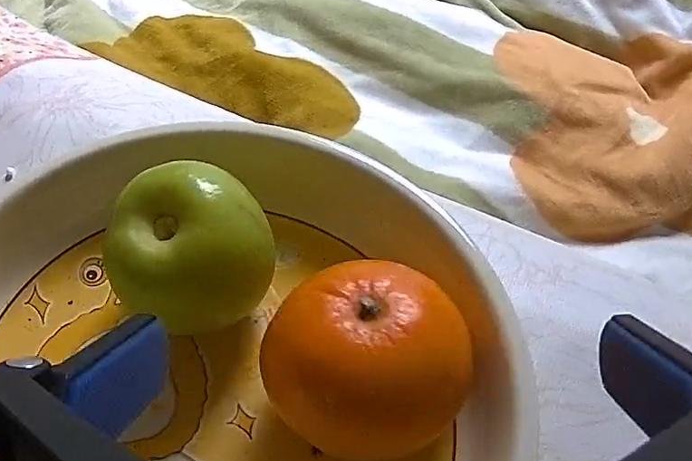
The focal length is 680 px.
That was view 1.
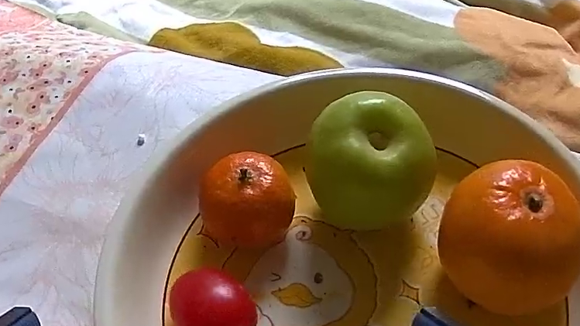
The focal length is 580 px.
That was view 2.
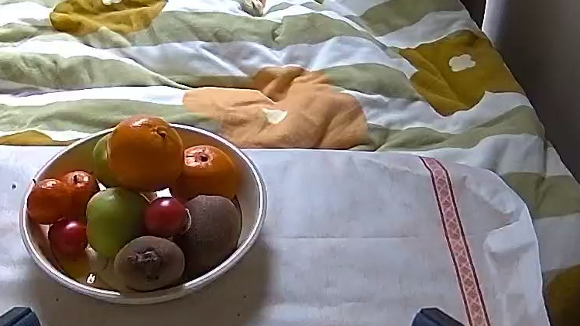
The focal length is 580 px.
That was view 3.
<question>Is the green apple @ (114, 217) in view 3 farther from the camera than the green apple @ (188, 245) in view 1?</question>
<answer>yes</answer>
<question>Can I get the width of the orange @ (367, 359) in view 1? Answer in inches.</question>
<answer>roughly 2.2 inches</answer>
